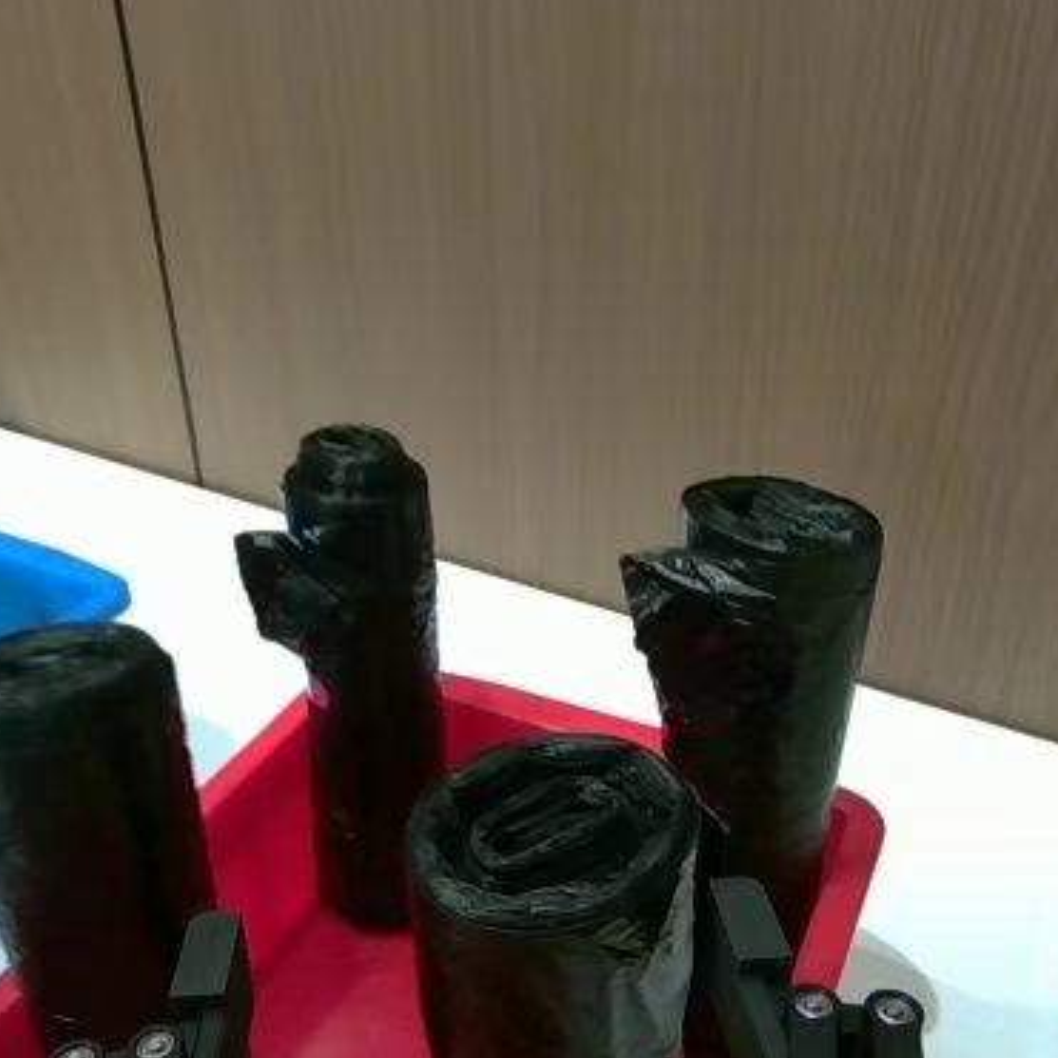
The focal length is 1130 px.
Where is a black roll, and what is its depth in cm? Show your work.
Location: (548, 865)
Edge pixels: (415, 941), (691, 955)
Apparent size = sqrt((691 - 415)**2 + (955 - 941)**2) = 276 px
Physical size ~ 4.4 cm
Depth = focal length * physical size / apparent size = 1130 * 4.4 / 276 = 18.0 cm
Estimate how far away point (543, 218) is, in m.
0.464
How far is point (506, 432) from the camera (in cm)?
52.5
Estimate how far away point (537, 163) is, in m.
0.454
